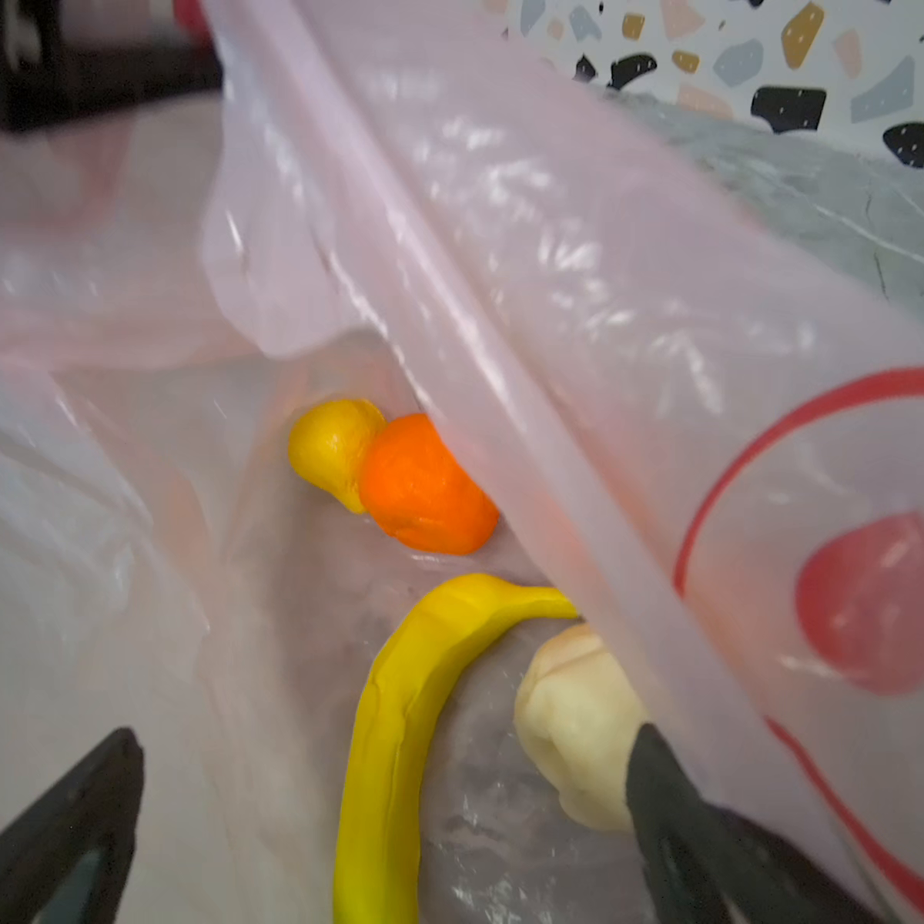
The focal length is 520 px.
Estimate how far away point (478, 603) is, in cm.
23.3
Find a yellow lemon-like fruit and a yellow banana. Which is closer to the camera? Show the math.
Yellow lemon-like fruit: pixel (334, 431), depth ≈ 26.6 cm
Yellow banana: pixel (473, 607), depth ≈ 23.2 cm
Comparison: 23.2 < 26.6
Answer: yellow banana
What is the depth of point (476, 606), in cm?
23.2
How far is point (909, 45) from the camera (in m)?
0.381
